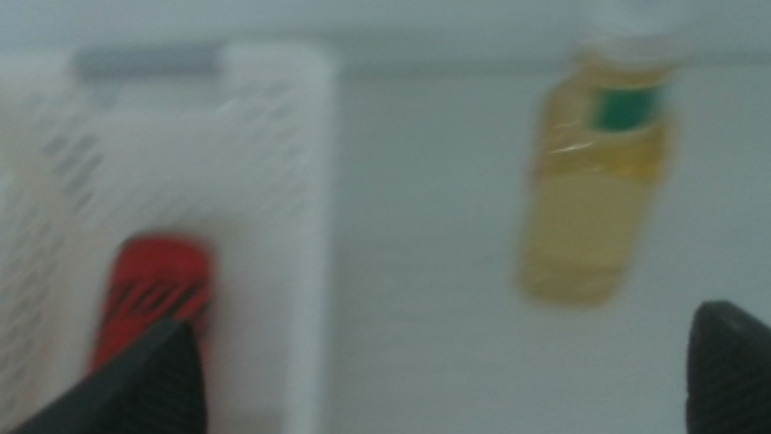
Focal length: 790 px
(1) find the forward offset of the dustbin @ (x=281, y=199) from the fingertips along the gripper's axis
Answer in cm. Leave out the unit.
Solution: 32.6
(2) Looking at the gripper, is the dustbin @ (x=281, y=199) off to its left or its right?
Solution: left
(3) Give the distance from the end effector fingertips to the can @ (x=155, y=299). Answer in cm. Leave out the unit.
Solution: 34.6
